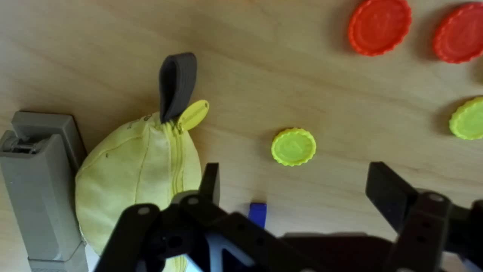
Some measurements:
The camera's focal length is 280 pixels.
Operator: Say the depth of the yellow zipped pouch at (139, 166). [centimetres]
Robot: Around 17.1 centimetres.
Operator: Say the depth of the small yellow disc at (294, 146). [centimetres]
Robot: Around 20.1 centimetres.
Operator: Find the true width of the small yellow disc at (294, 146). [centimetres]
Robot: Approximately 3.2 centimetres.
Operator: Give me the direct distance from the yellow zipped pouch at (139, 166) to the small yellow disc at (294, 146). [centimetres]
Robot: 10.6 centimetres or so.
